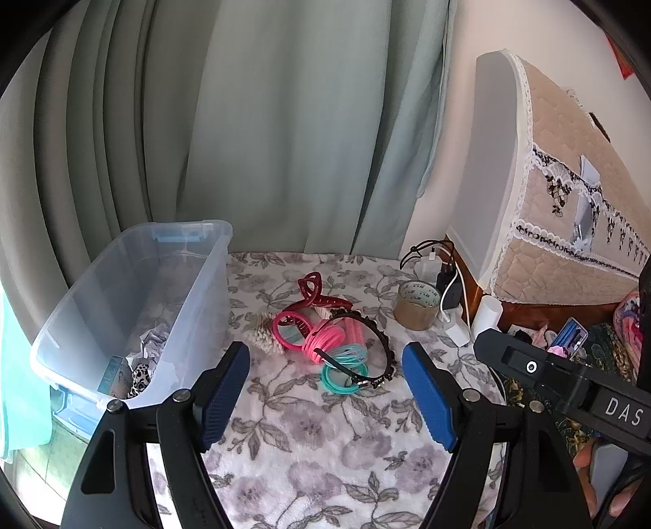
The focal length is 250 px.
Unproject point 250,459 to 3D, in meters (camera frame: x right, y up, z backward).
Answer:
(-0.088, -0.213, -0.232)

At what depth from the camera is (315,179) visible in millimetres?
457

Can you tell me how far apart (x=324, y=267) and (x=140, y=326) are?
0.407 meters

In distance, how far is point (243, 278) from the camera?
0.505 m

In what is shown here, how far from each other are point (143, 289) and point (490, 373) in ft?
2.138

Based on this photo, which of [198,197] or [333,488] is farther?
[198,197]

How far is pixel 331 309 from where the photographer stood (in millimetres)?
413

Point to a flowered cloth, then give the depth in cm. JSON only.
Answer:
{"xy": [326, 440], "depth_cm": 26.4}

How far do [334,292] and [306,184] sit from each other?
0.732 feet

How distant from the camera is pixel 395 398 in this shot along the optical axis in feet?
1.036

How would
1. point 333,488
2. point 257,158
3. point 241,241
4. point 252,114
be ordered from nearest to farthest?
1. point 333,488
2. point 252,114
3. point 257,158
4. point 241,241

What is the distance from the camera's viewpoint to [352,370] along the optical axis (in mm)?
334

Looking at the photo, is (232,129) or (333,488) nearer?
(333,488)

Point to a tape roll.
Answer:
(417,304)

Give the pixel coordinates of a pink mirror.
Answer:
(290, 331)

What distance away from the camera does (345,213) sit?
0.499m

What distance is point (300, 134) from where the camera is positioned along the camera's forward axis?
1.336 ft

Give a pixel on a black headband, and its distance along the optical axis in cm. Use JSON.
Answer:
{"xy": [383, 350], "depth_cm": 38.7}

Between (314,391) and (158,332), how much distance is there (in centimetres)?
22.8

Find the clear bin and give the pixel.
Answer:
(191, 309)

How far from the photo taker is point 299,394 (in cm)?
31.5

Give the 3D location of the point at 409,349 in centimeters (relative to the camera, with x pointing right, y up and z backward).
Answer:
(3.9, -3.2, -10.7)
